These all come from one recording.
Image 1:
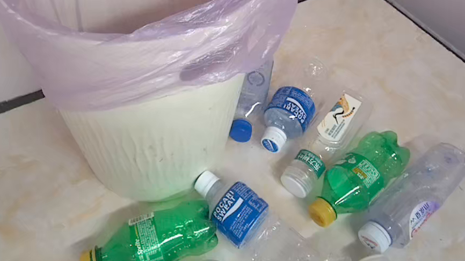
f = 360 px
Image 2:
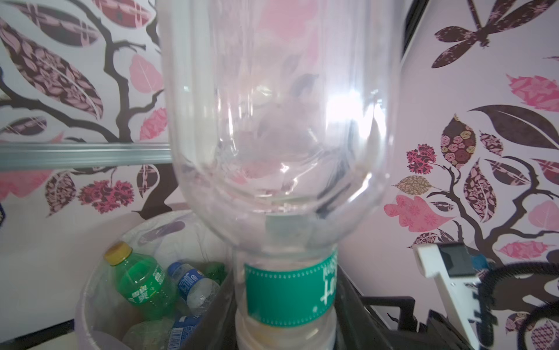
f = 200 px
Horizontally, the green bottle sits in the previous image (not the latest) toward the right.
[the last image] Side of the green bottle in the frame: left.
